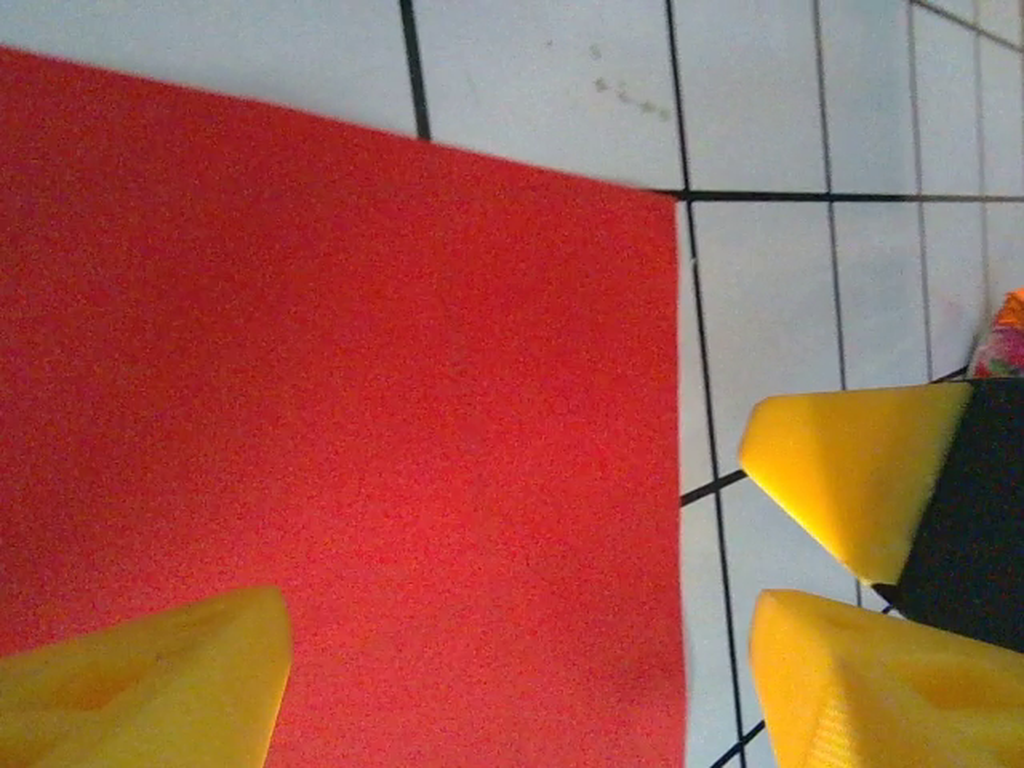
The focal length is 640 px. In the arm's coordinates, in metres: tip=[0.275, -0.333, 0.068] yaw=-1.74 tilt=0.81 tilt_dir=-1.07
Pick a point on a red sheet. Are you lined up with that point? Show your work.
Red sheet: at (349, 367)
Where the gripper would land if it went straight down: (346, 543)
Offset right in the picture ≈ 0.001 m
Offset up in the picture ≈ 0.039 m
Picture right, in the arm's axes = (cos(yaw), sin(yaw)) = (cos(-1.74), sin(-1.74)) = (-0.168, -0.986)
Picture up, in the arm's axes = (-sin(yaw), cos(yaw)) = (0.986, -0.168)
Move = offset right × picture right + offset up × picture up = 0.001 × (-0.168, -0.986) + 0.039 × (0.986, -0.168) = (0.038, -0.008) m
Goal = tip + move = (0.275, -0.333) + (0.038, -0.008) = (0.313, -0.341) m
Length of the move = √(0.038² + (-0.008)²) = 0.039 m
Lined up (within 0.02 m)? 0.039 ≥ 0.02, so no
